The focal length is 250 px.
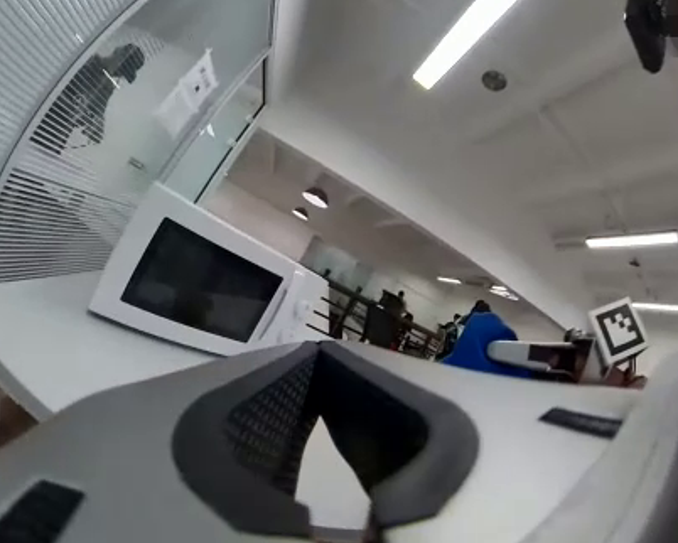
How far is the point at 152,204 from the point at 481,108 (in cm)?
321.0

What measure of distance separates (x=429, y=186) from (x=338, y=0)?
91.95 inches

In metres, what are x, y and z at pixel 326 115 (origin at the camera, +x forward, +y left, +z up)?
(2.551, 0.116, 1.779)

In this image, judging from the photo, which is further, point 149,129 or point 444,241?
point 444,241

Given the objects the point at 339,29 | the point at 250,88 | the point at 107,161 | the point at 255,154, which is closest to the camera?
the point at 107,161

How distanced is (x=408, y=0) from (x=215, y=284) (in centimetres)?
254.1

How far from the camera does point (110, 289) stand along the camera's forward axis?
12.43 inches

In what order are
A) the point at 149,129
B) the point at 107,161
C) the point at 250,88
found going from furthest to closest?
the point at 250,88 → the point at 149,129 → the point at 107,161

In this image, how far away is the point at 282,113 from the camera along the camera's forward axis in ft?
7.912

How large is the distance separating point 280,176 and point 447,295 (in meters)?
3.985

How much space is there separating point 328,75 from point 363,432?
3.395 m

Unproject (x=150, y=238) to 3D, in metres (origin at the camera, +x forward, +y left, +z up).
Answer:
(0.336, 0.295, 0.041)

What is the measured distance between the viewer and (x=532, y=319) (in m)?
4.327

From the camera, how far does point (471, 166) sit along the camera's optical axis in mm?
3154

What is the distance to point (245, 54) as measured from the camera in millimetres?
1199

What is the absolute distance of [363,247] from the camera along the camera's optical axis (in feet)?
15.185

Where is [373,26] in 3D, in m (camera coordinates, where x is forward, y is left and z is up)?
(1.756, -0.413, 2.333)

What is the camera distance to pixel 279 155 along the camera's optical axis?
3.935 m

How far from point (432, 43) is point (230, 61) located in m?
1.869

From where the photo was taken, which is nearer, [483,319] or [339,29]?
[483,319]

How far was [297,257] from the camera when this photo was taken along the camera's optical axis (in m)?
4.659

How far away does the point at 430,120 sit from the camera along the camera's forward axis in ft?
9.454

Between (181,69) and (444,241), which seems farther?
(444,241)
